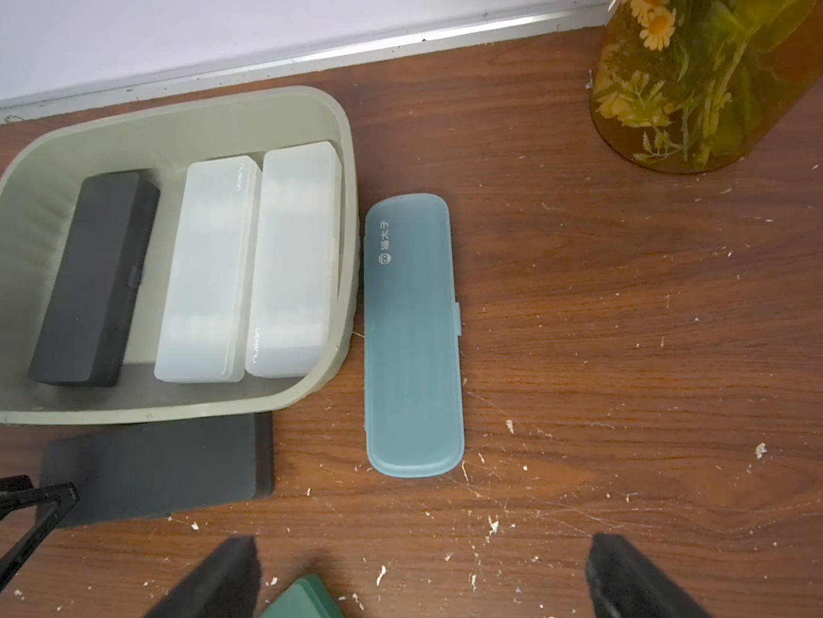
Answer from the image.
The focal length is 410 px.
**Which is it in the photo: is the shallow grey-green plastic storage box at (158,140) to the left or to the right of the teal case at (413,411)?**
Left.

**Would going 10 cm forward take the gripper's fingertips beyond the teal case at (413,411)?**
Nope.

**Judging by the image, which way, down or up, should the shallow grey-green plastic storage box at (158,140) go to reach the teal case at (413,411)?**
Down.

